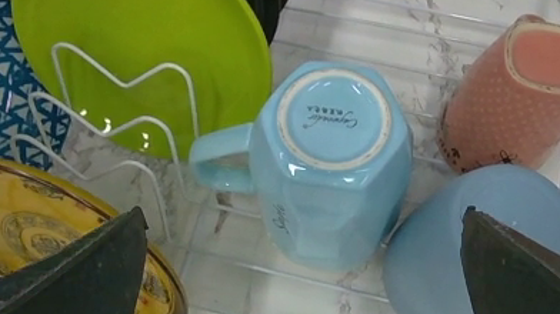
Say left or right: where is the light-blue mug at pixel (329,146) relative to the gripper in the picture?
right
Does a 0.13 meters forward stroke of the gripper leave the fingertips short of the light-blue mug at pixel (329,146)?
no
